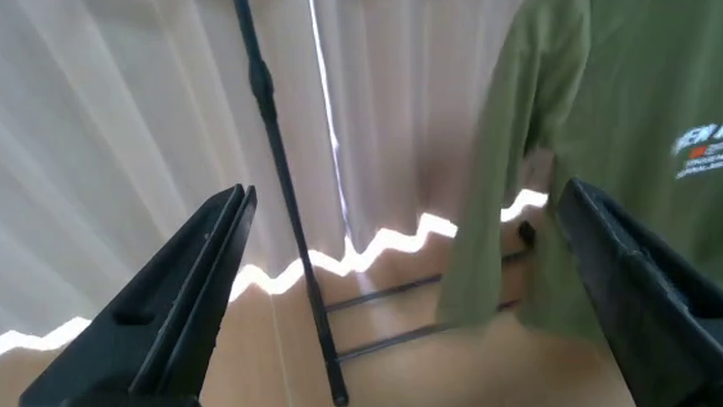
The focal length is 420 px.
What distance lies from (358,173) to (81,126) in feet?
1.929

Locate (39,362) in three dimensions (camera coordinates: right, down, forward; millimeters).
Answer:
(-905, 448, 1172)

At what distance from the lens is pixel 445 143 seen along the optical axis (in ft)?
3.579

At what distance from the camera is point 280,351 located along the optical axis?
3.737 ft

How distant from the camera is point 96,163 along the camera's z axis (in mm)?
861

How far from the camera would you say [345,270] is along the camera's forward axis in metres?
1.303

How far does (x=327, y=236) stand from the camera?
1.193 m

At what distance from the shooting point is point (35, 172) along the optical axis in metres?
0.836

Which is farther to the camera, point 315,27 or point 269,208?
point 269,208

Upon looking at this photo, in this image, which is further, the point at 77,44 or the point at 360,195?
the point at 360,195

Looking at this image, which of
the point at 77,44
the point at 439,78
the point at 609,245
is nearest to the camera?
the point at 609,245

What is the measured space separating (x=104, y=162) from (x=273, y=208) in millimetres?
380

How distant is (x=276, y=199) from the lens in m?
1.059

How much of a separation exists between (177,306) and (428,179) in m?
1.076

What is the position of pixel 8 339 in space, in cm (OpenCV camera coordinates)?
(-94.8, 36.6, 112.6)

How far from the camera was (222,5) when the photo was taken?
2.405 feet

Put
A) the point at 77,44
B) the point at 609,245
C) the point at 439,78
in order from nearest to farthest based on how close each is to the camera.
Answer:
1. the point at 609,245
2. the point at 77,44
3. the point at 439,78

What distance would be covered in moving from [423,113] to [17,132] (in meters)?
0.820

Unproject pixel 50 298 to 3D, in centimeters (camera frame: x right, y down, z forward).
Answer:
(-79.1, 24.2, 106.6)

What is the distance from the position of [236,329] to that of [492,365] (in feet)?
2.356

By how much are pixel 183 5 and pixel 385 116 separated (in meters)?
0.463

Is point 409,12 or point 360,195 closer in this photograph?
point 409,12

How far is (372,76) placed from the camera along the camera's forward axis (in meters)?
0.904
